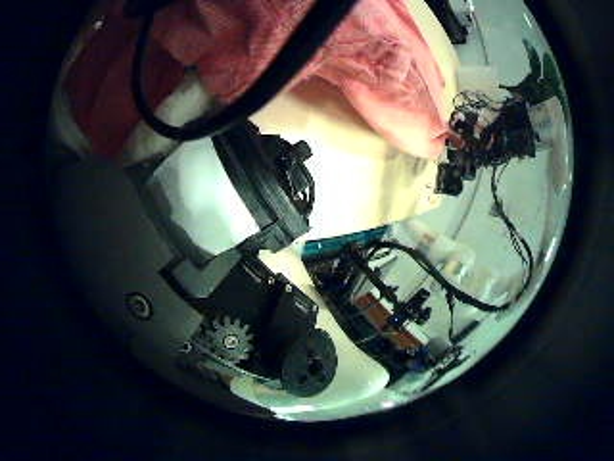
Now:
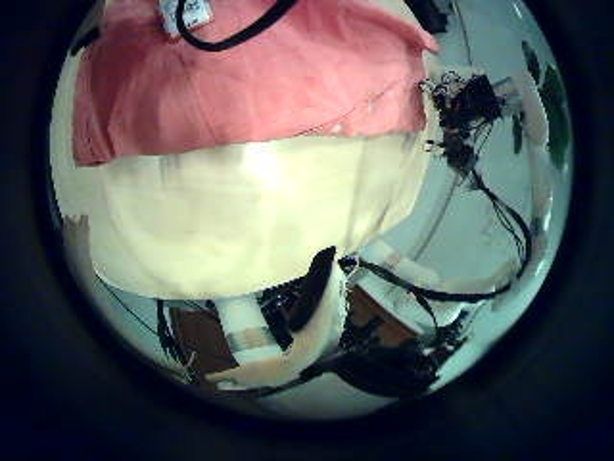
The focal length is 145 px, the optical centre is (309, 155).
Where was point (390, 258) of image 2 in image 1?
[426, 237]
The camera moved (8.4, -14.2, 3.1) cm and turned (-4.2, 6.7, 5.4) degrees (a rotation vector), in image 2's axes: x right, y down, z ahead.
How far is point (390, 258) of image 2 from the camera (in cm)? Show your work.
In image 1: (426, 237)
Lens distortion: too large to triangulate
Depth by eye ≈ 36.7 cm
